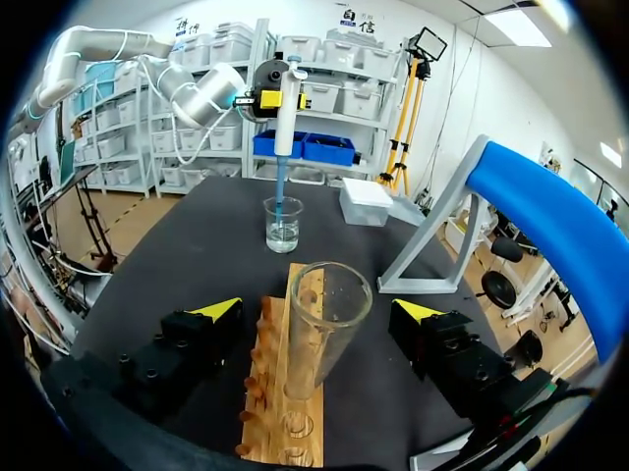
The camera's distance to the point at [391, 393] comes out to 0.18 m.
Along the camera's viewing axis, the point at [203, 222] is 0.40 m out.
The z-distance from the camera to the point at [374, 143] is 1.98 m.
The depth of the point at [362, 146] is 2.11 m.
